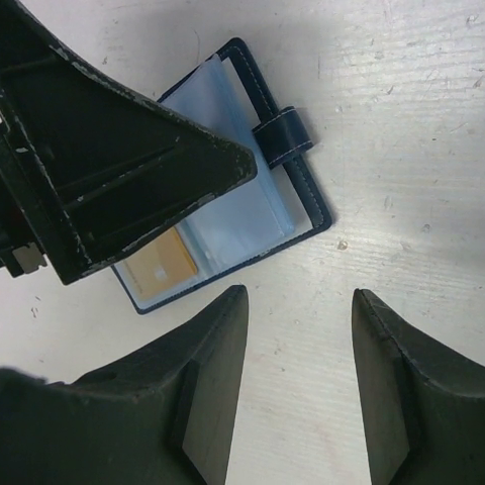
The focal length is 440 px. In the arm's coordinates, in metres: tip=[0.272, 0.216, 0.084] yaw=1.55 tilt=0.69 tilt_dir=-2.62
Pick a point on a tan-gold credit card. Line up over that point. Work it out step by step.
Tan-gold credit card: pixel (160, 267)
Spot straight below the gripper: (362, 235)
Gap right in the image ≈ -0.123 m
Gap up in the image ≈ -0.032 m
Image right, in the arm's axes = (cos(yaw), sin(yaw)) = (cos(1.55), sin(1.55)) = (0.021, 1.000)
Image up, in the arm's axes = (-sin(yaw), cos(yaw)) = (-1.000, 0.021)
Move = gap right × image right + gap up × image up = -0.123 × (0.021, 1.000) + (-0.032) × (-1.000, 0.021) = (0.029, -0.124) m
New position = tip + move = (0.272, 0.216) + (0.029, -0.124) = (0.301, 0.092) m
Distance to move = √(0.029² + (-0.124)²) = 0.127 m
Lined up to begin with (within 0.02 m)? 0.127 ≥ 0.02, so no
